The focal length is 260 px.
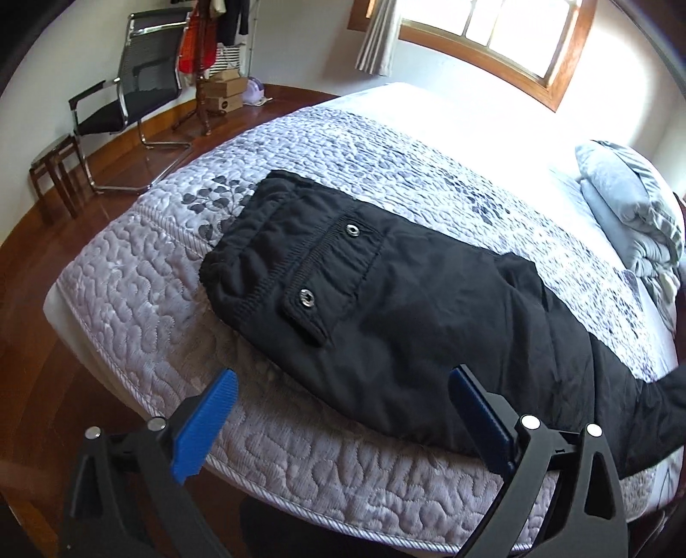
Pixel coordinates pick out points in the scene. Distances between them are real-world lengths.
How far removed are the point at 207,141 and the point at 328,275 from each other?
1767mm

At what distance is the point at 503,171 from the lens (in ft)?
2.221

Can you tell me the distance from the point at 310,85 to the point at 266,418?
2.459 meters

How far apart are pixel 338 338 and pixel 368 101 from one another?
0.929 metres

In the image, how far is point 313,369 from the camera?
0.525 feet

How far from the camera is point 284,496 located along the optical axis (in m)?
0.156

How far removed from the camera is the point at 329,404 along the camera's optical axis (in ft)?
0.534

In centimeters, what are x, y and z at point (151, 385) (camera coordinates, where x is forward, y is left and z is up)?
(17.3, 16.6, -7.9)

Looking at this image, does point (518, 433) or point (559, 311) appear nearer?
point (518, 433)

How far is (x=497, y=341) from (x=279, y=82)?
2.640 metres

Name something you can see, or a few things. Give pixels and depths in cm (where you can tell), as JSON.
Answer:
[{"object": "stool", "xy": [56, 171]}, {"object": "quilted lavender bedspread", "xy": [142, 300], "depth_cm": 20.7}, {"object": "black office chair", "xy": [128, 94]}]

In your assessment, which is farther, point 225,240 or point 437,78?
point 437,78

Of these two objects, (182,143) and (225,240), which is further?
(182,143)

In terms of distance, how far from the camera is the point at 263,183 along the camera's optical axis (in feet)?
0.806

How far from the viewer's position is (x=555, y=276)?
0.387m

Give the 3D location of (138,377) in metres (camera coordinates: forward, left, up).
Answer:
(0.173, 0.184, -0.074)

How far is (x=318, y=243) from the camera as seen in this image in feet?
0.651

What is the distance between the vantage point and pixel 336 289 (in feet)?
0.614
